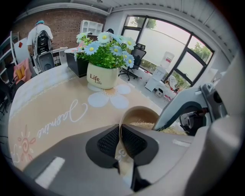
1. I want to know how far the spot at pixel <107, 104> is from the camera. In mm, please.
173
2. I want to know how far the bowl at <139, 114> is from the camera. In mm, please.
142
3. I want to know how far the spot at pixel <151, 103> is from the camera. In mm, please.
231
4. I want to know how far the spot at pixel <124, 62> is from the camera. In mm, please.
144
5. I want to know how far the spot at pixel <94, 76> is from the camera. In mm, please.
178
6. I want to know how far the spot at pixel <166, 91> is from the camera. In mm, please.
1704
